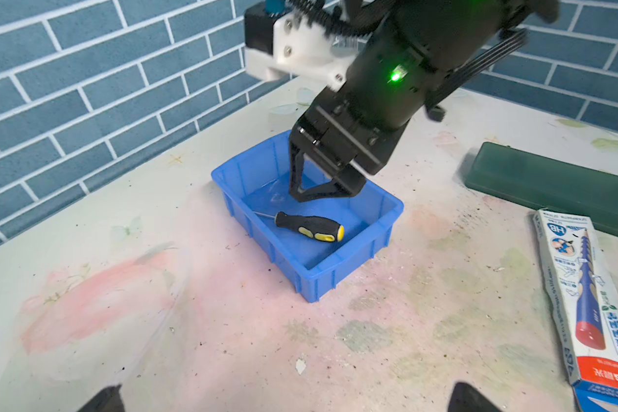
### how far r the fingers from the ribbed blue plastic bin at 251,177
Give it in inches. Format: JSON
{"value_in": 14.3}

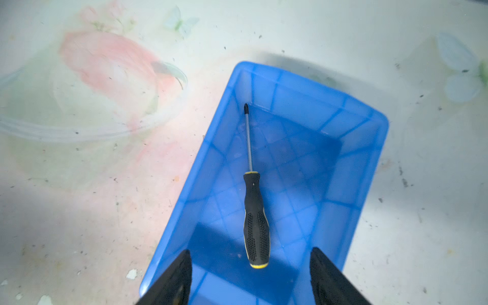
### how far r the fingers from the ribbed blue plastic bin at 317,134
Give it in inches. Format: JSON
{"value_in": 5.9}

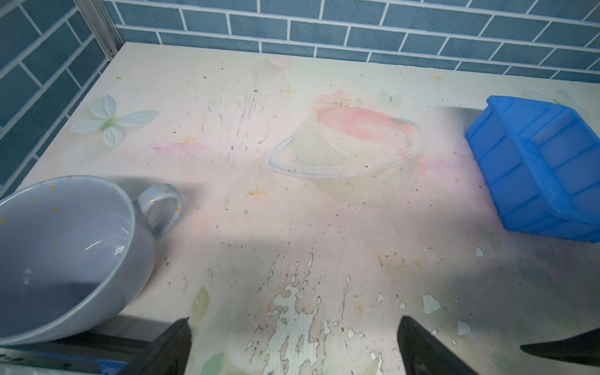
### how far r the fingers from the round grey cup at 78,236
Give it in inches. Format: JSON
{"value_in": 9.3}

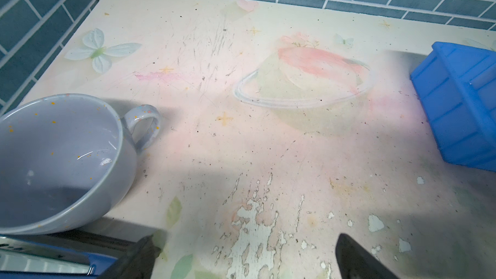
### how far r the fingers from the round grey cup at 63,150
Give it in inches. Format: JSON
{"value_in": 9.0}

